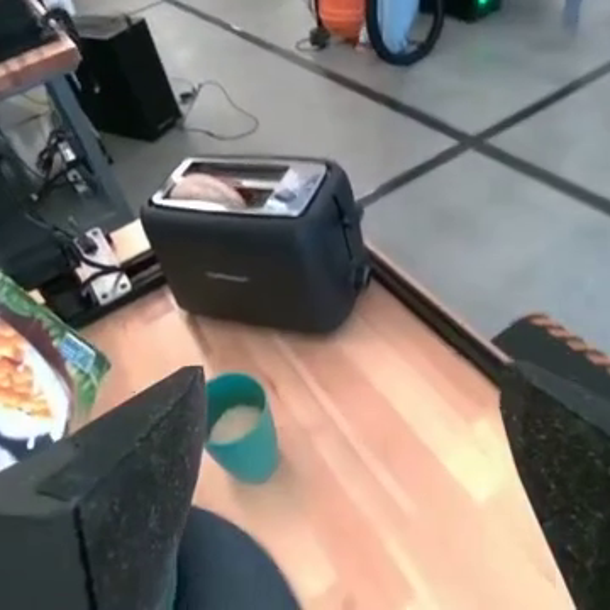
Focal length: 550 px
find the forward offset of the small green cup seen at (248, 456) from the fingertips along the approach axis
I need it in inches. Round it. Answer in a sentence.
Only counting the approach direction, the small green cup seen at (248, 456) is forward of the fingertip plane by 13 inches.

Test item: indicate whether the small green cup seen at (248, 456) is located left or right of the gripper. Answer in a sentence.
For alignment with the small green cup seen at (248, 456), the direction of travel is left.

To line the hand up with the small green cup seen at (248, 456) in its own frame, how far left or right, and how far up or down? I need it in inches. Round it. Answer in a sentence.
In gripper coordinates, pointing the fingers straight at the small green cup seen at (248, 456) calls for a shift of 2 inches left and 10 inches down.

